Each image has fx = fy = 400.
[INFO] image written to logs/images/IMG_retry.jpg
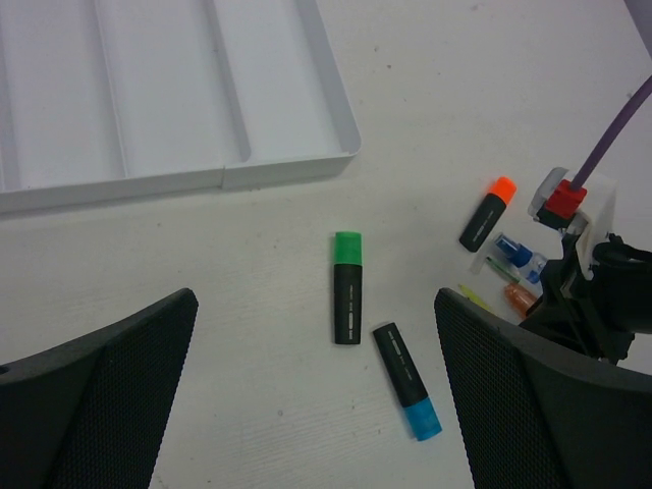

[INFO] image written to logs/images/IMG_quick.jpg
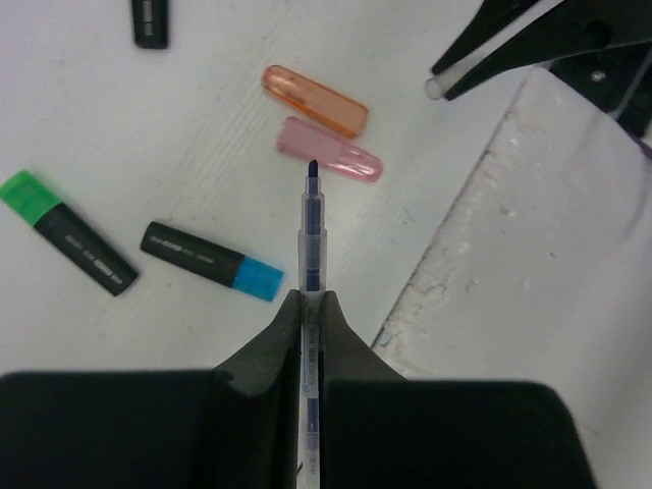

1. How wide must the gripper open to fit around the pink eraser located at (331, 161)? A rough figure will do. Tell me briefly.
The width across the pink eraser located at (331, 161) works out to 3 cm.
